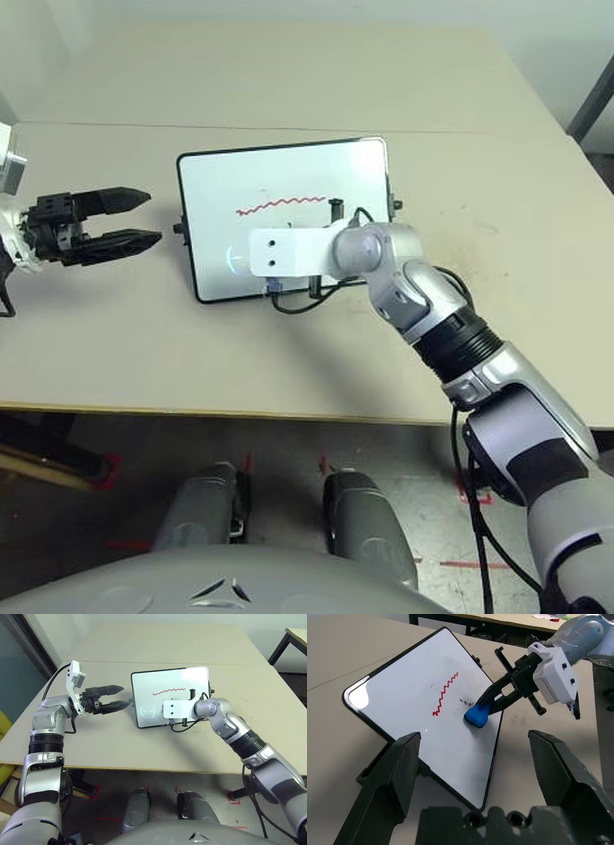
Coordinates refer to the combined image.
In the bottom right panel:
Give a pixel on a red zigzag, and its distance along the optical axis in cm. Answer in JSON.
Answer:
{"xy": [443, 692], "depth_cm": 15.6}

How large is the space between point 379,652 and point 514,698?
278 mm

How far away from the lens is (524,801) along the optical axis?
145mm

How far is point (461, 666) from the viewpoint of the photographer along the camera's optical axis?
7.71 inches

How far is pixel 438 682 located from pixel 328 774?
0.387ft

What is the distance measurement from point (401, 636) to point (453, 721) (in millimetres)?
343

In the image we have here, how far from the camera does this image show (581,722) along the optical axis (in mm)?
223

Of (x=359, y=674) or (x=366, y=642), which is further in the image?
(x=366, y=642)

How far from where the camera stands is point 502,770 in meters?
0.165

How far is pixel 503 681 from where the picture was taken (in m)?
0.167

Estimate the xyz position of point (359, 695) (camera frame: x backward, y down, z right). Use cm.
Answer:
(-10.1, -1.9, -5.5)

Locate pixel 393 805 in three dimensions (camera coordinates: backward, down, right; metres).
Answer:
(-0.068, 0.027, -0.024)

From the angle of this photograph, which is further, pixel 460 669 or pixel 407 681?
pixel 460 669

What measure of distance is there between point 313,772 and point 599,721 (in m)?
1.289

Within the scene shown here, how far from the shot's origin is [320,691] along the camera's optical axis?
0.777ft

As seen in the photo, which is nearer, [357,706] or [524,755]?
[357,706]

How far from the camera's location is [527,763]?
0.567 feet

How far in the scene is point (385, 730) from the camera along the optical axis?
0.104m
